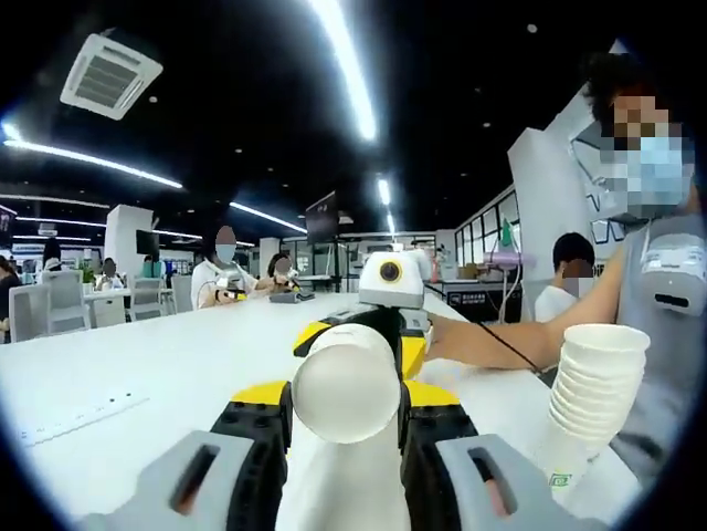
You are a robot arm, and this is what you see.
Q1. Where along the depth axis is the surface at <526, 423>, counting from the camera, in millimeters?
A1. approximately 176 millimeters

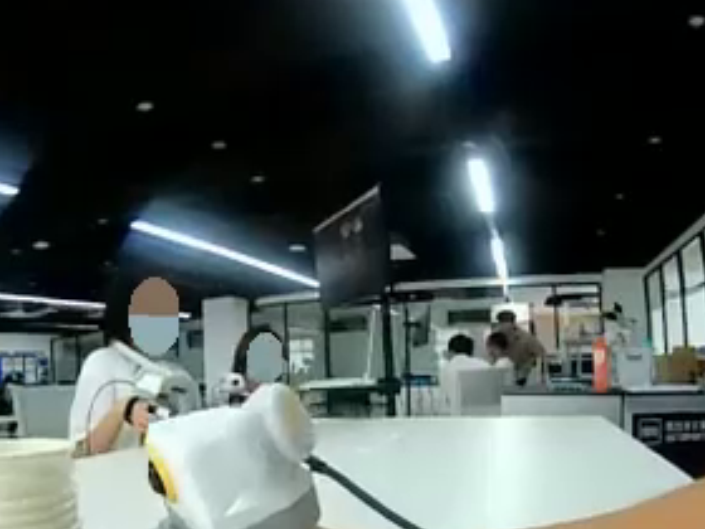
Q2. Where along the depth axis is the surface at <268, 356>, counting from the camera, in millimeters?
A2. approximately 2146 millimeters

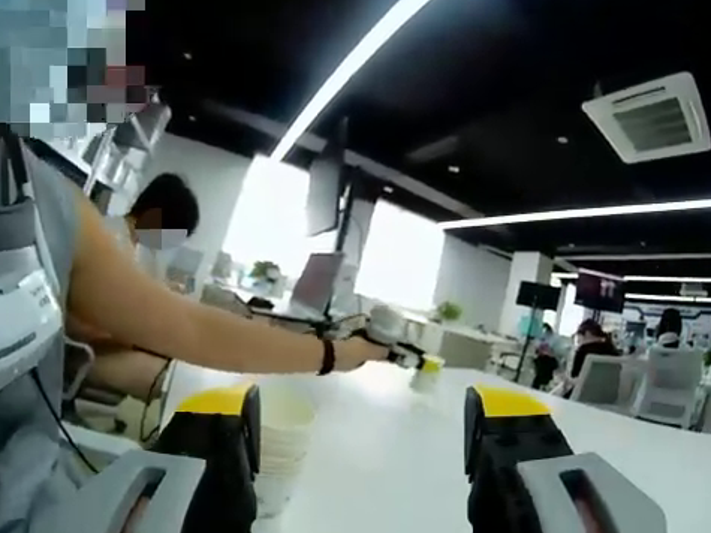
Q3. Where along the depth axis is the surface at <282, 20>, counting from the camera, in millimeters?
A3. approximately 2053 millimeters

